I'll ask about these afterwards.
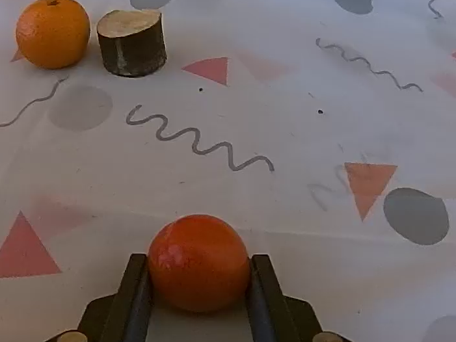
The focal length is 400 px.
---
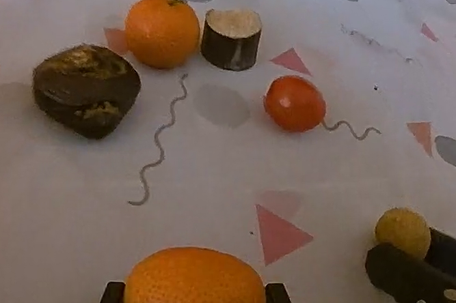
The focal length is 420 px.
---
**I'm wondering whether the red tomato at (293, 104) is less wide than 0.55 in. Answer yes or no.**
No.

